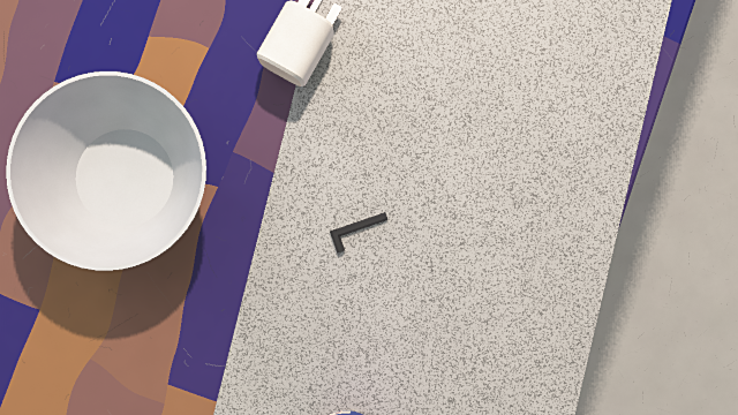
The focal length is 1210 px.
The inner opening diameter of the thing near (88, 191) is 0.12 meters.
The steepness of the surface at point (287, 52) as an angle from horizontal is 0°.
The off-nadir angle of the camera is 3°.
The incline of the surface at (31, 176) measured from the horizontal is 65°.
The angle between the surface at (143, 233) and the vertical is 30°.
